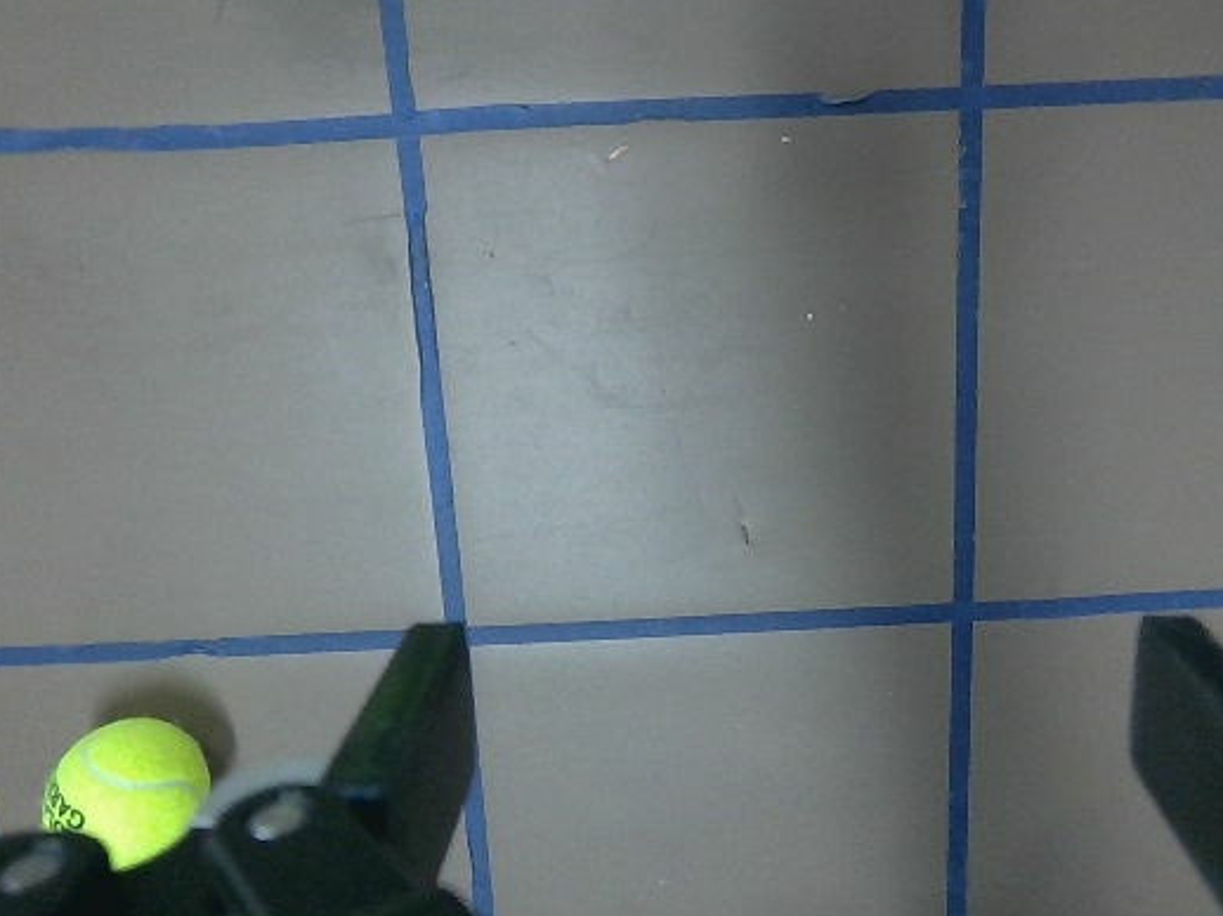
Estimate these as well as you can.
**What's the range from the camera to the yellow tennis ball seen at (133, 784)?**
0.478 metres.

